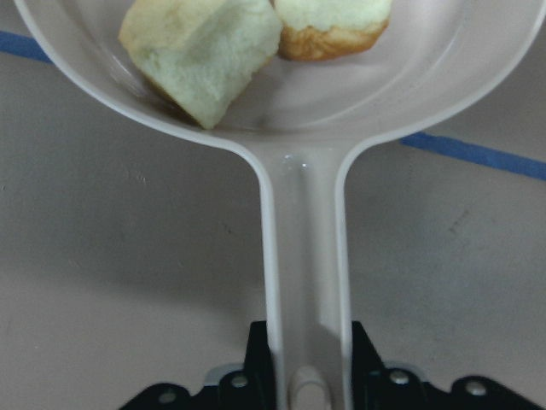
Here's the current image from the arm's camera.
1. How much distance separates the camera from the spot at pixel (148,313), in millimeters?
215 mm.
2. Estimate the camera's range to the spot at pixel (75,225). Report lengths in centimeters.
20.4 cm.
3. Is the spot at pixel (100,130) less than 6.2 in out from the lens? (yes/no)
No.
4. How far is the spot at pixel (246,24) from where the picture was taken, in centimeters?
16.7 cm.
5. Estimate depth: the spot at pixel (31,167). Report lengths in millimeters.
198 mm.
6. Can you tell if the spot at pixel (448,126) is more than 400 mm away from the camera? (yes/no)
No.
